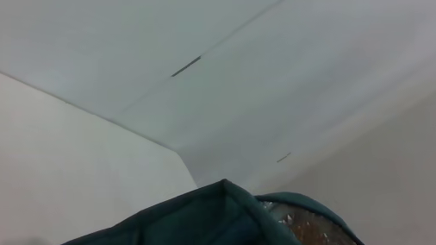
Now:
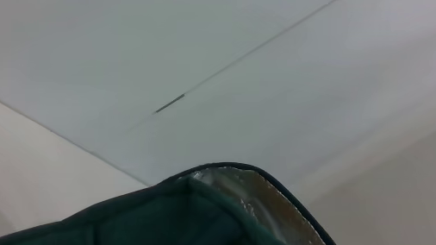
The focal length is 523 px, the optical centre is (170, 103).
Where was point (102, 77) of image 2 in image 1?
[113, 45]
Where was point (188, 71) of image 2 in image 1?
[202, 33]
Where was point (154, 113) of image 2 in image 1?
[170, 77]
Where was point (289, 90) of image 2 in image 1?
[310, 44]
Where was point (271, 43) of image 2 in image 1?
out of view
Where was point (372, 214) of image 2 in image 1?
[399, 161]
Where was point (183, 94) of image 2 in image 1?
[199, 56]
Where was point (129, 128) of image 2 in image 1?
[146, 93]
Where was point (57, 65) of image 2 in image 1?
[66, 36]
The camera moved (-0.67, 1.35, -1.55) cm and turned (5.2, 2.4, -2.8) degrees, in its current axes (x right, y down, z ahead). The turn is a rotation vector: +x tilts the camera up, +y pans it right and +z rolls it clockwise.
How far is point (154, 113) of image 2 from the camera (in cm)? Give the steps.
Match in image 1: (170, 77)
Lens distortion: small
Corrected for the turn = (170, 77) rotated by (-5.2, -2.4, 2.8) degrees = (148, 124)
Parallax in y = 124 - 113 = 11 px
Pixels from centre = 124 - 103 = 21 px
Depth = (focal length · move down - pixels from centre · move ahead) / parallax = (523 · 1.35 - 21 · (-1.55)) / 11 = (706.05 - (-32.55)) / 11 = 738.6 / 11 = 67.1 cm
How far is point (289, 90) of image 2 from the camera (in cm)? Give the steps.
Match in image 1: (310, 44)
Lens distortion: small
Corrected for the turn = (310, 44) rotated by (-5.2, -2.4, 2.8) degrees = (288, 98)
Parallax in y = 98 - 90 = 8 px, too small to triangulate
Depth ≈ 81.4 cm
